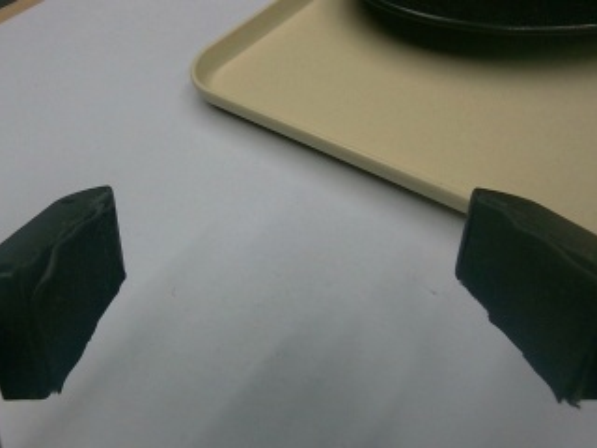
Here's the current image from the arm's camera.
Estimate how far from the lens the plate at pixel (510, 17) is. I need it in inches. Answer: Roughly 8.2 in
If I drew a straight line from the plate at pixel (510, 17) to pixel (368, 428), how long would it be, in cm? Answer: Roughly 20.2 cm
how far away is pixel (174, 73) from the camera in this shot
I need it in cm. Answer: Roughly 25.1 cm
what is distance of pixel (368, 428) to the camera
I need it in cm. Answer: Roughly 11.8 cm
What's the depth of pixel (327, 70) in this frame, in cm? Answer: Roughly 23.3 cm
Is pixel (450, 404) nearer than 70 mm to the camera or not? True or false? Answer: False
